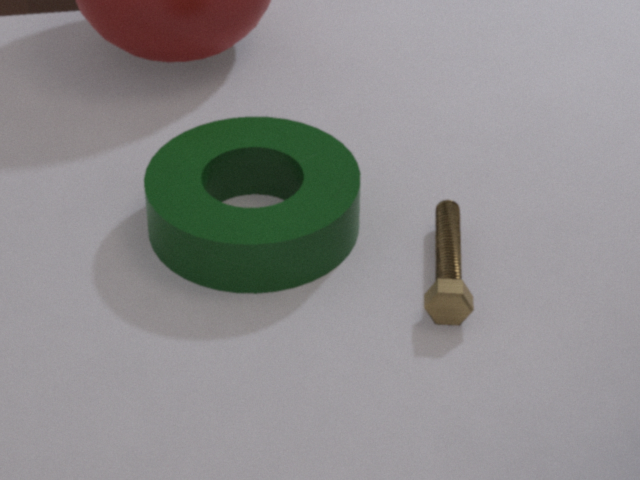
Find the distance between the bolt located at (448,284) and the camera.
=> It's about 39.7 cm away.
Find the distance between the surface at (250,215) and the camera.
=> It's about 41.2 cm away.
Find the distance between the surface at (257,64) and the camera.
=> It's about 51.5 cm away.
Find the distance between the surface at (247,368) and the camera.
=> It's about 38.8 cm away.
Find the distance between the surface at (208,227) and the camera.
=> It's about 40.7 cm away.
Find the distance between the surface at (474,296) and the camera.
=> It's about 41.2 cm away.
